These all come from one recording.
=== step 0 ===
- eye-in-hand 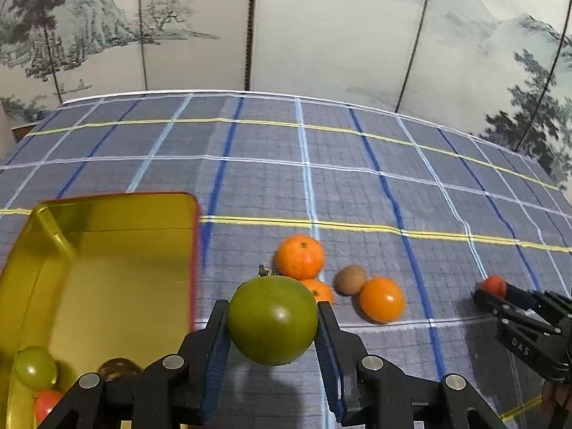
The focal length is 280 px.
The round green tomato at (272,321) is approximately 3.5 centimeters in width.
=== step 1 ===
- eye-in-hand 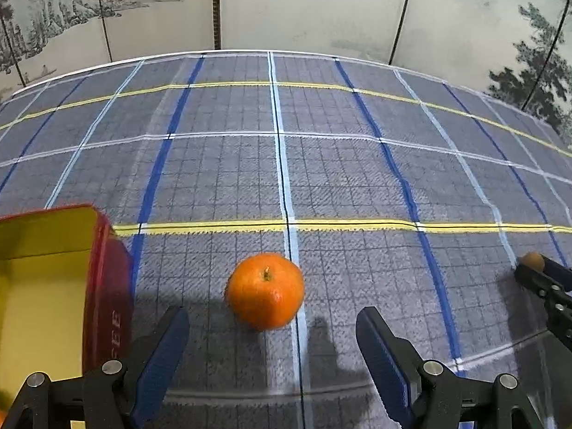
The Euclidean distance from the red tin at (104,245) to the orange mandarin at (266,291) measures 8.7 centimeters.
